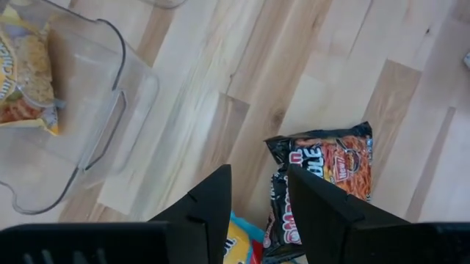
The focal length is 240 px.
The yellow noodle packet located at x=28, y=111 sits 28.3 centimetres from the gripper's fingertips.
